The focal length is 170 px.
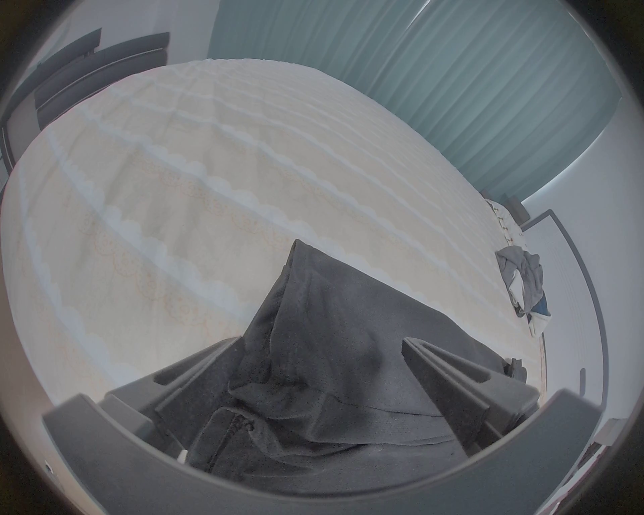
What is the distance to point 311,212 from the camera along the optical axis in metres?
0.163

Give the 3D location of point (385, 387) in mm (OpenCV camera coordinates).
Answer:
(47, 94, 104)

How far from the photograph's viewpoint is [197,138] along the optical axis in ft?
0.474

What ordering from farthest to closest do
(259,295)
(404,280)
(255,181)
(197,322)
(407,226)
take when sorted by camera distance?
1. (407,226)
2. (404,280)
3. (255,181)
4. (259,295)
5. (197,322)

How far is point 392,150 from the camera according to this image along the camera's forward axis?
0.361 meters

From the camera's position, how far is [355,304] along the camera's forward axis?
128 mm

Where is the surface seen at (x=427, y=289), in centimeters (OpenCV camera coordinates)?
(12.8, 3.8, 18.7)

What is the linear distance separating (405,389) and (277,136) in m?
0.306

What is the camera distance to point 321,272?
12.9 cm

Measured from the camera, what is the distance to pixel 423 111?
875mm

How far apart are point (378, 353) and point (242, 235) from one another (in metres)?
0.135

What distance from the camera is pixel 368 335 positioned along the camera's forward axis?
0.393 ft

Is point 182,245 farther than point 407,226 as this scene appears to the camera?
No

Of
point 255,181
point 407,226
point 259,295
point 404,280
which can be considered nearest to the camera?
point 259,295

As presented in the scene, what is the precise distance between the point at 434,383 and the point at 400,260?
14.5 centimetres

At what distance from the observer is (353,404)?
0.301ft

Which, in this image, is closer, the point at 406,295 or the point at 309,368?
the point at 309,368

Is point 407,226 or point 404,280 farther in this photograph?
point 407,226

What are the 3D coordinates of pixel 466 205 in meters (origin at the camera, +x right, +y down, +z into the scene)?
(0.523, -0.189, 0.495)

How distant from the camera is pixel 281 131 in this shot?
0.684ft

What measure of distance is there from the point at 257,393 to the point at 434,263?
9.79 inches

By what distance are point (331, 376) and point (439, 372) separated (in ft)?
0.210

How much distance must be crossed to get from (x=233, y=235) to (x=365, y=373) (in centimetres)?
13.6
